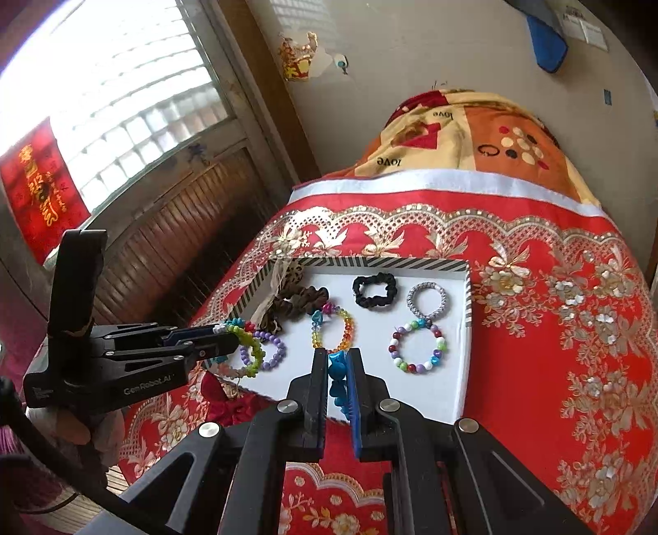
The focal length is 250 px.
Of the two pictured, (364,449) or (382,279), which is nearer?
(364,449)

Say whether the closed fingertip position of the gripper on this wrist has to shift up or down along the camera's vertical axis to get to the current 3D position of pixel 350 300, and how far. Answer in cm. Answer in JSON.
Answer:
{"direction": "up", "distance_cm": 2.4}

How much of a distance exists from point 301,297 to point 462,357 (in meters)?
0.232

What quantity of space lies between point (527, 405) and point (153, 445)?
519 millimetres

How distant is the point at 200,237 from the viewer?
584 mm

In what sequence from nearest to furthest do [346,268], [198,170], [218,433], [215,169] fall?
[218,433], [346,268], [198,170], [215,169]

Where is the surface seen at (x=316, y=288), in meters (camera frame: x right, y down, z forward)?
(-0.023, -0.006, 0.403)

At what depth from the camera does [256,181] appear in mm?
707

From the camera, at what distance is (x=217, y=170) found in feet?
1.900

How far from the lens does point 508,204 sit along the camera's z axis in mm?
335

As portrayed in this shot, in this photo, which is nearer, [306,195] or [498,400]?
[498,400]

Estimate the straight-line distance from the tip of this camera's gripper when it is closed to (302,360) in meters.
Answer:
0.201

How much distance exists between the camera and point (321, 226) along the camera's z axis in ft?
1.629

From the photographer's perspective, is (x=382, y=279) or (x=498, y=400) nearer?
(x=498, y=400)

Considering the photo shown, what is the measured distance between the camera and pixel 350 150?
2.526 ft

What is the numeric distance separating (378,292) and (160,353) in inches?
11.25

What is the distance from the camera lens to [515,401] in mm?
196

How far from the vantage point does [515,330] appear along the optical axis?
247mm

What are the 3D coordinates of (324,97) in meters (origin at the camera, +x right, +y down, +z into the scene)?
(-0.022, -0.625, 0.639)

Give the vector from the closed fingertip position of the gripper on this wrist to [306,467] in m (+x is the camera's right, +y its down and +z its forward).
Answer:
(-0.027, 0.150, 0.093)

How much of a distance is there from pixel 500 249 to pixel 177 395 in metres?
0.571

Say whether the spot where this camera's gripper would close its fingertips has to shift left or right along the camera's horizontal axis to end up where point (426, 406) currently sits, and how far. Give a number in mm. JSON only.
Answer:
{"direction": "right", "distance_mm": 97}

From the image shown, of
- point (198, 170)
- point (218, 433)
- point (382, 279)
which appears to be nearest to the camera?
point (218, 433)

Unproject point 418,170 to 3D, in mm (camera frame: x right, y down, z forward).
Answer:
(167, -233, 428)

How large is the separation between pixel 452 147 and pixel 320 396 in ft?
1.727

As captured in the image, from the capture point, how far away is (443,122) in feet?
1.574
